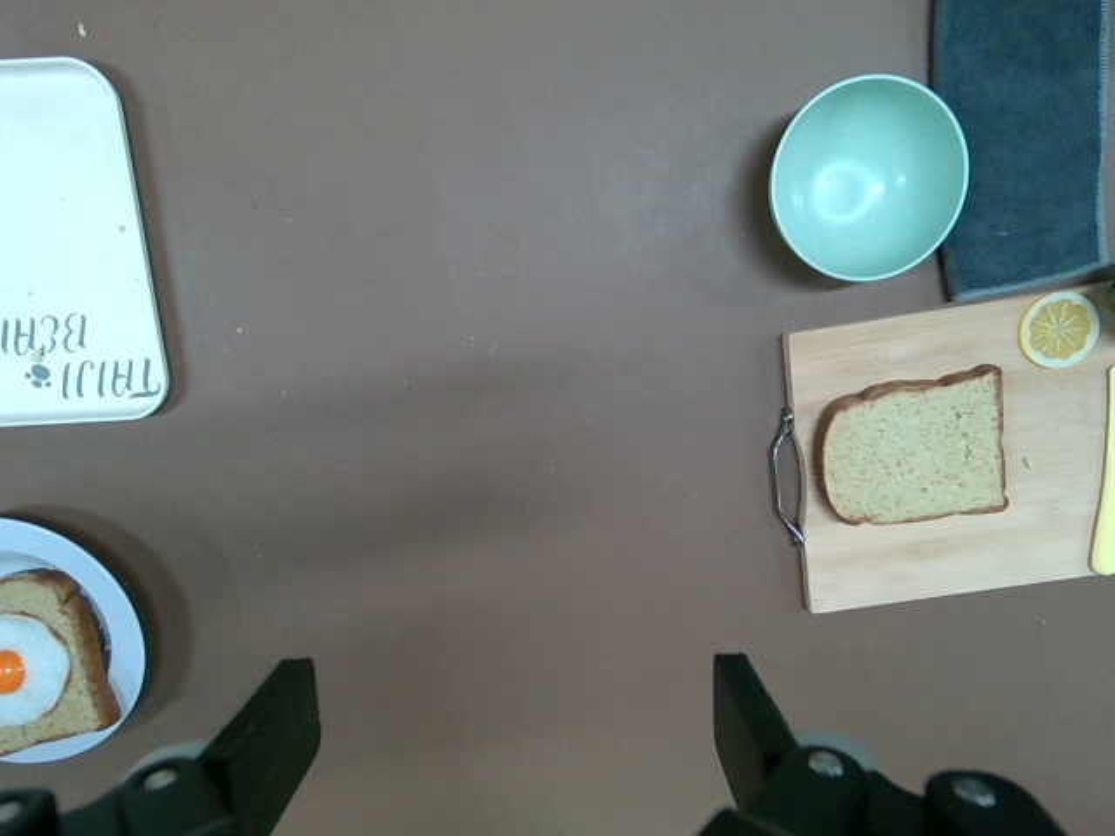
**how wide the green bowl is?**
5 in

**Please report the distance between the lens and the cutting board.**
21 in

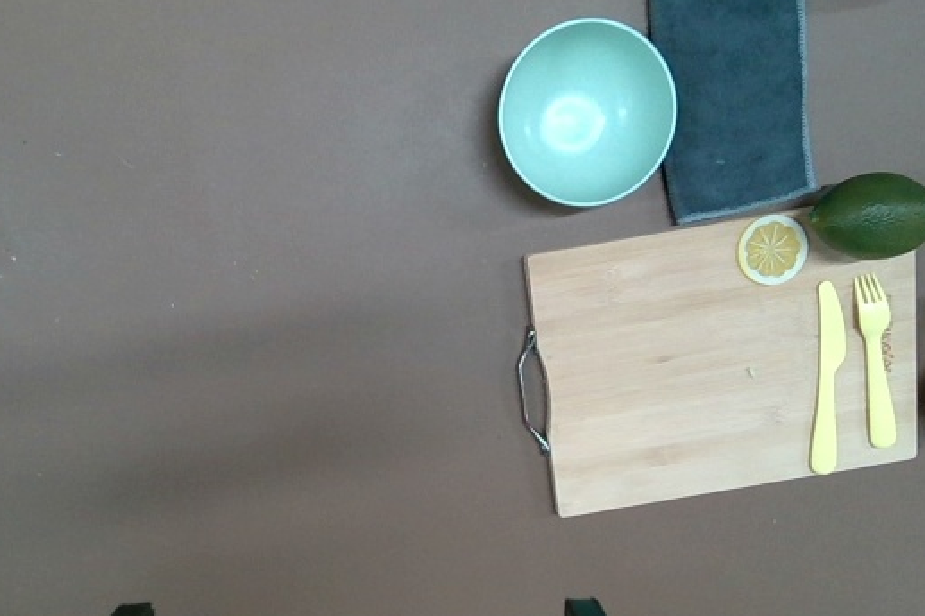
**Please report the distance between the lens and the green bowl.**
21 in

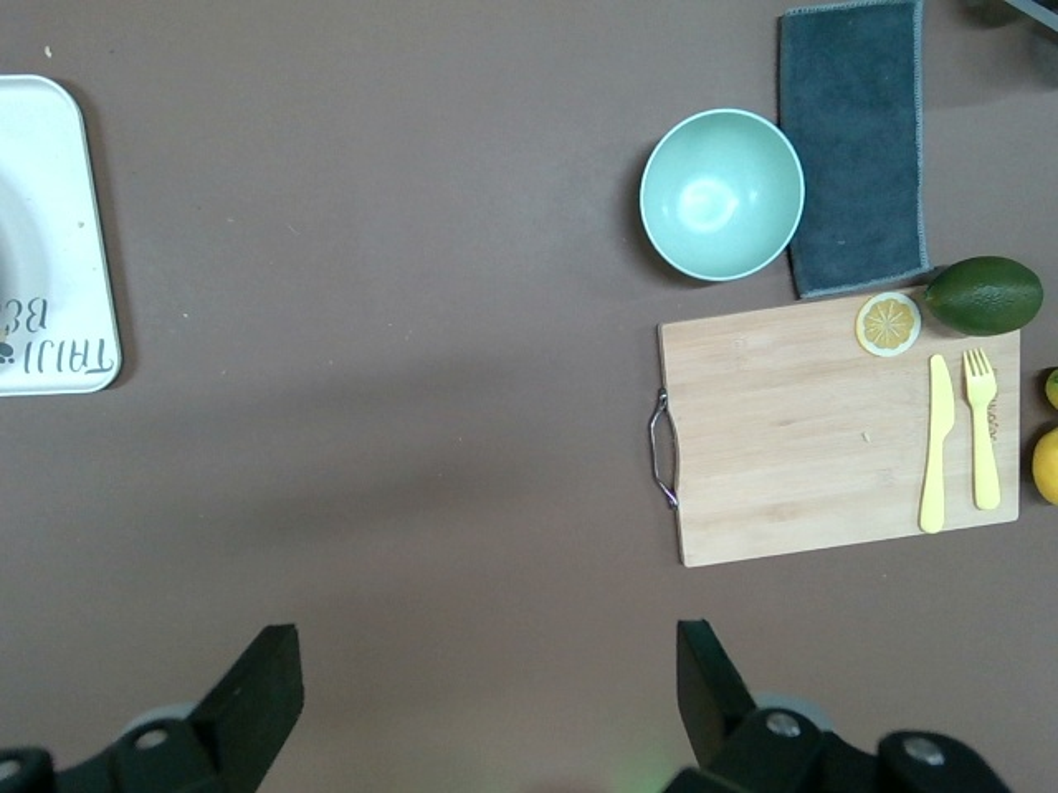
**Please report the distance between the lens and the green bowl.**
22 in

